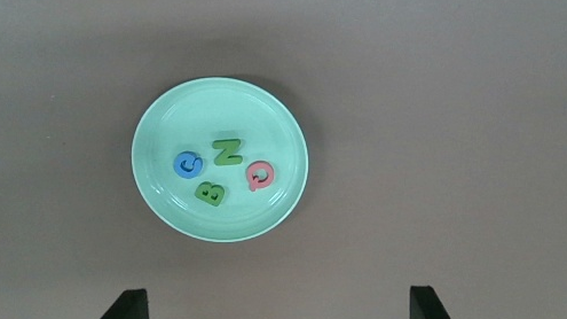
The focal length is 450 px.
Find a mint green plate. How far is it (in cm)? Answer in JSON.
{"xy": [215, 197], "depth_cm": 53.2}
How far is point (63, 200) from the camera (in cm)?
53.3
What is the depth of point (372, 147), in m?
0.527
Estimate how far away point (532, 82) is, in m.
0.509
